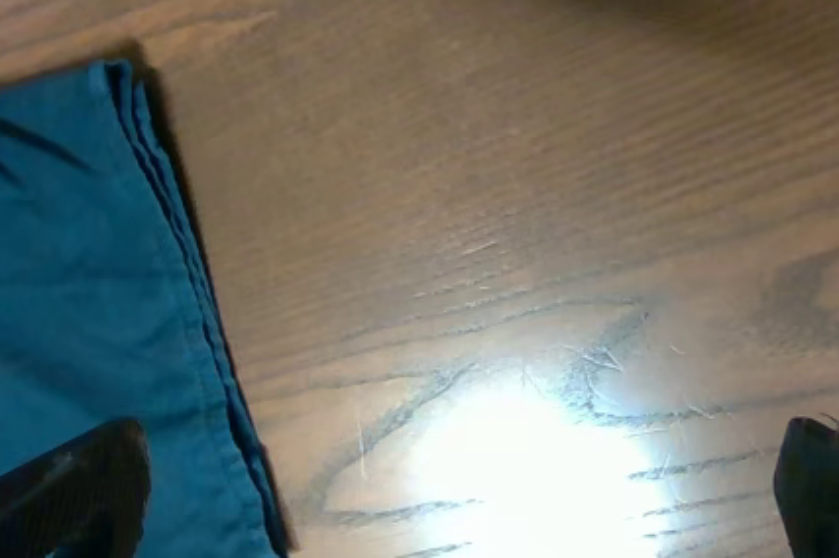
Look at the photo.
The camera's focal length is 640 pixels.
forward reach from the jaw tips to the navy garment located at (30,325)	20.9 cm
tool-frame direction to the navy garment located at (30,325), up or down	Down
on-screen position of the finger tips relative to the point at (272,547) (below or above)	Above
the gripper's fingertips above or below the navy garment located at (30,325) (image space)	Below
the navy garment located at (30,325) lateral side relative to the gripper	Left
